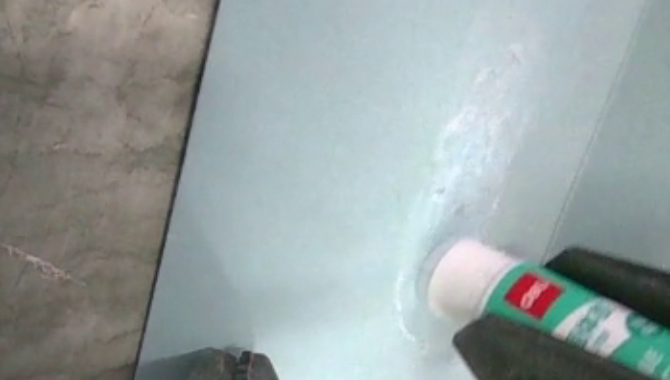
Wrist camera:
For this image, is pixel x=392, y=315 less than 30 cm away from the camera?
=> yes
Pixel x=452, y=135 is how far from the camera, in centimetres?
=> Looks like 16.5 cm.
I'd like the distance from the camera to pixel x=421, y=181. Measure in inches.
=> It's 6.5 in away.
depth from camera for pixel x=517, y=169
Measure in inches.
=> It's about 7.3 in away.
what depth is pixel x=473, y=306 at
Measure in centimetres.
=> The camera is 16.8 cm from pixel x=473, y=306.
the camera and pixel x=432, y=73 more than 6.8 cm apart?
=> yes
